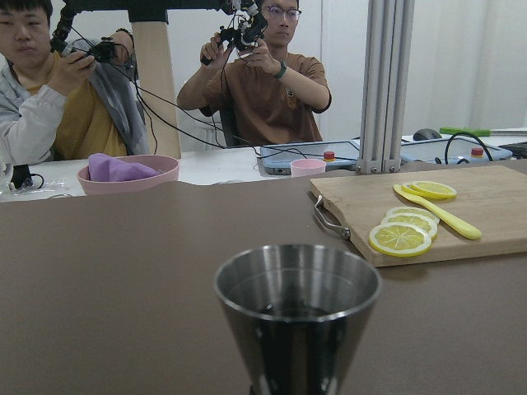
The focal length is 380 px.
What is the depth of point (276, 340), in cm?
14.3
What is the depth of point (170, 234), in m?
0.46
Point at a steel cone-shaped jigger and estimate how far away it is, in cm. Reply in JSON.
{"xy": [299, 302], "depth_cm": 19.9}
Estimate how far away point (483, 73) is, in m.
2.31
